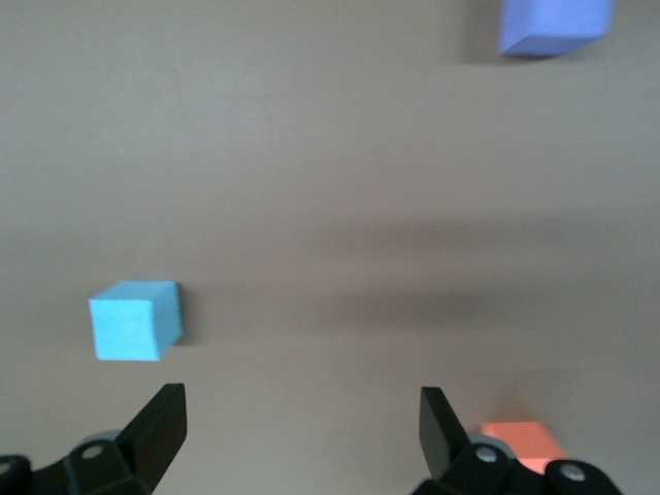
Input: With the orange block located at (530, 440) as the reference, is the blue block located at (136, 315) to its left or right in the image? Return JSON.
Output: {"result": "left"}
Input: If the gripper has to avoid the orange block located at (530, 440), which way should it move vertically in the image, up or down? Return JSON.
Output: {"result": "up"}
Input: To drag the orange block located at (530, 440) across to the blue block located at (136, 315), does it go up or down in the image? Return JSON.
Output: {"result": "up"}
